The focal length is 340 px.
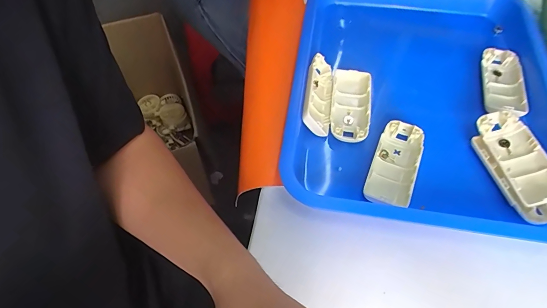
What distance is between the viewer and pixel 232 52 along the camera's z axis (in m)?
0.787

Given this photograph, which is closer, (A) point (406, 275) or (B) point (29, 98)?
(B) point (29, 98)

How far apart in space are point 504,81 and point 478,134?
118 millimetres

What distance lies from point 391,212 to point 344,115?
0.477 ft

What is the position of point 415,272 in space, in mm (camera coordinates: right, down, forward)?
(145, 122, 351)

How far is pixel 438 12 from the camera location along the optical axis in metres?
0.513

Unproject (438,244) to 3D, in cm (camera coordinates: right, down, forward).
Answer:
(16.4, 9.0, 34.3)

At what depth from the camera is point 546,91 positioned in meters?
0.450

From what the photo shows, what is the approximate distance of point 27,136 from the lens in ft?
0.669

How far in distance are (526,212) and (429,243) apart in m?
0.097

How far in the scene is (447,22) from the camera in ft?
1.794

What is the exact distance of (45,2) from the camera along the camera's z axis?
0.662 feet

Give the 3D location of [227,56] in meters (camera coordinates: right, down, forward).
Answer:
(-0.110, -0.229, 0.810)

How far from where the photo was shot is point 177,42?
107.7 centimetres

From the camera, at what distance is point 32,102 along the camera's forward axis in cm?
20.2

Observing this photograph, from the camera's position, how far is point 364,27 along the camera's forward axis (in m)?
0.645

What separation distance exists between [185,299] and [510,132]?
428mm

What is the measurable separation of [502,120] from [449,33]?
250mm

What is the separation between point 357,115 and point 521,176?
179mm

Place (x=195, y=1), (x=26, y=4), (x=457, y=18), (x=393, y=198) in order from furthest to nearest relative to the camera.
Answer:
(x=195, y=1)
(x=457, y=18)
(x=393, y=198)
(x=26, y=4)

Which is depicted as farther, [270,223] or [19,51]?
[270,223]

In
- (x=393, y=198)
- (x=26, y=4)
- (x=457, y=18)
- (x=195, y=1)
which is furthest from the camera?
(x=195, y=1)

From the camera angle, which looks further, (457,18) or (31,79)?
(457,18)
